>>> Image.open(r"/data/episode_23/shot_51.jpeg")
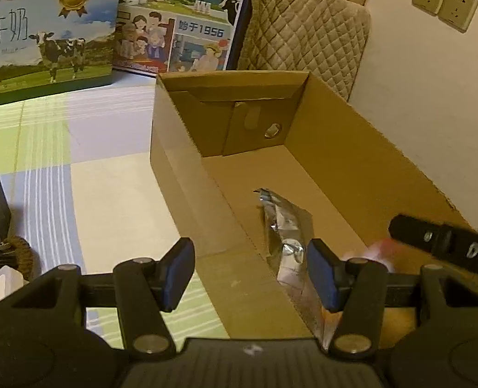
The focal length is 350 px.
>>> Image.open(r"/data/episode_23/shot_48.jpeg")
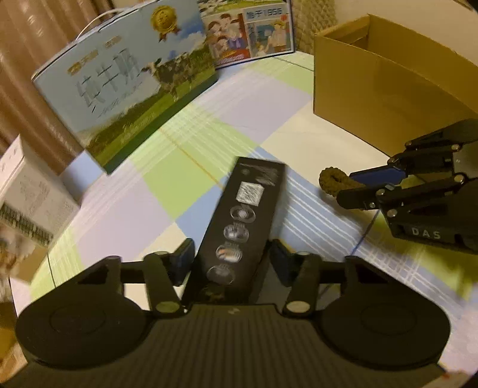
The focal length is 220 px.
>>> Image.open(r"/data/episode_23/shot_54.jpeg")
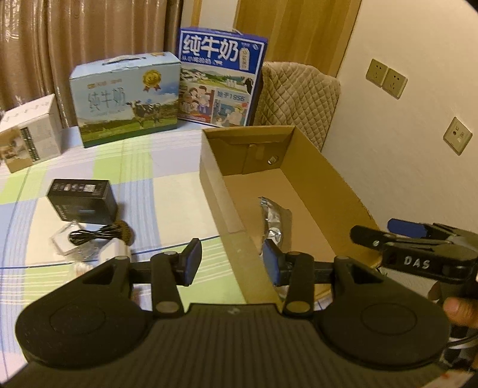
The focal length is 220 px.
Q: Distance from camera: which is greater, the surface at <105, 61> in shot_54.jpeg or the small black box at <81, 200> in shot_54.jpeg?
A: the surface at <105, 61> in shot_54.jpeg
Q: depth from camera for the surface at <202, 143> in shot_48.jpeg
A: 0.319 m
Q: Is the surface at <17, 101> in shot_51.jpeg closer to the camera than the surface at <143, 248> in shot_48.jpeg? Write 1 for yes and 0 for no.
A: 0
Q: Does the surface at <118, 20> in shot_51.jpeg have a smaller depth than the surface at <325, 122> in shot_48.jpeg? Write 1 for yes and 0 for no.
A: 0
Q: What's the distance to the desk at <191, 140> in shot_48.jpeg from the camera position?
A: 0.326 m
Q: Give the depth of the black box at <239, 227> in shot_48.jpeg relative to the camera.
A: 0.143 m
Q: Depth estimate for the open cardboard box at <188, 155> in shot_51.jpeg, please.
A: 0.289 m
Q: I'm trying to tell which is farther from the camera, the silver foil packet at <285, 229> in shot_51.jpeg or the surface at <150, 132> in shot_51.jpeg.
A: the surface at <150, 132> in shot_51.jpeg
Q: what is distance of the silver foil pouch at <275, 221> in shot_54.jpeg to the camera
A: 0.375 m
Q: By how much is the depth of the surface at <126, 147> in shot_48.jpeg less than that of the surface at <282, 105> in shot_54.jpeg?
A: 0.419 m
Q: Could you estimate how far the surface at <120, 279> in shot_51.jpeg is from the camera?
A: 0.090 m
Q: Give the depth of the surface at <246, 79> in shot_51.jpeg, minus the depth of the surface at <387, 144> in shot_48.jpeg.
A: 0.160 m
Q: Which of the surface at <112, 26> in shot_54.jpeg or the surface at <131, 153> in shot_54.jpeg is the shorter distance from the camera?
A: the surface at <131, 153> in shot_54.jpeg
